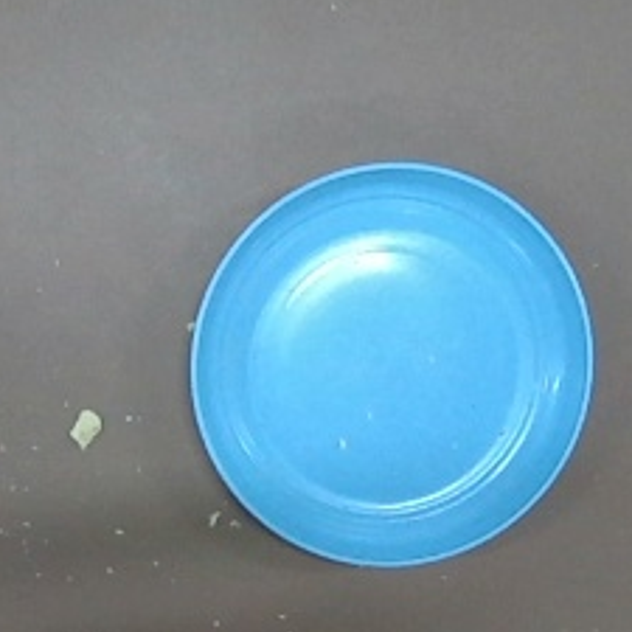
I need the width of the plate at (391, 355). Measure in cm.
19.7 centimetres.

